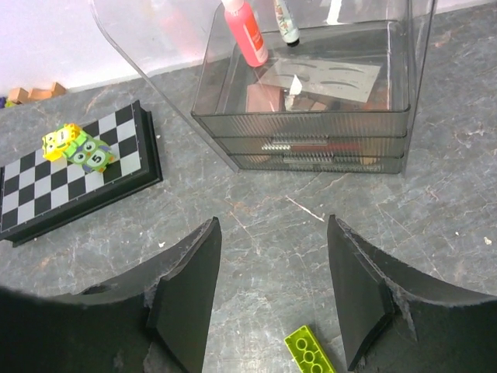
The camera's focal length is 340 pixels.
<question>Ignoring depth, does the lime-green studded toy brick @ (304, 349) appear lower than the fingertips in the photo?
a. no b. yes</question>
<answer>b</answer>
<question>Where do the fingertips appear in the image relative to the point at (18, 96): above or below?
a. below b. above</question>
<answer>a</answer>
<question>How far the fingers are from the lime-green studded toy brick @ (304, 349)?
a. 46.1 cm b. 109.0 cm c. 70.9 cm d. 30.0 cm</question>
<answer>d</answer>
